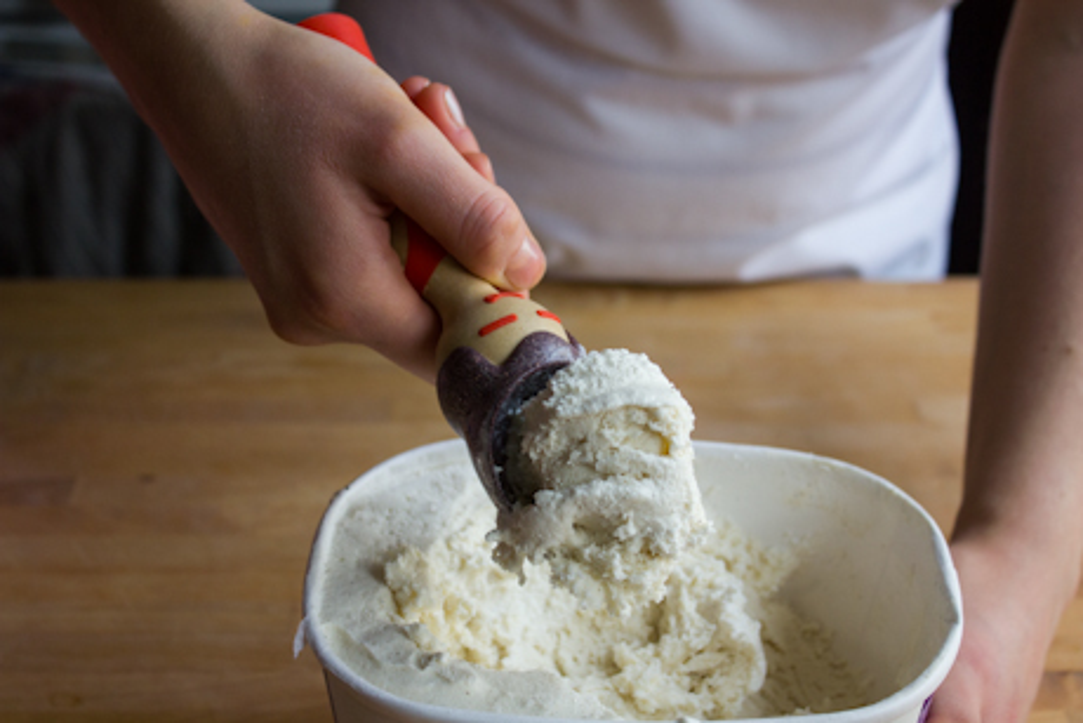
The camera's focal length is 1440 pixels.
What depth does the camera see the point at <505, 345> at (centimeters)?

It's 45.2 centimeters away.

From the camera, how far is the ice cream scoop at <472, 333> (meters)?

0.460 meters from the camera.

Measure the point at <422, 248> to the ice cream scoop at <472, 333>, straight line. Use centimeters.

approx 5.4 centimeters

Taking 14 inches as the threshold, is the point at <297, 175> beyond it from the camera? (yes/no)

yes

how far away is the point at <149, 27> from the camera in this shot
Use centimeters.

52.8 centimeters or so.

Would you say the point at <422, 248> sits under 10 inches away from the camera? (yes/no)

no

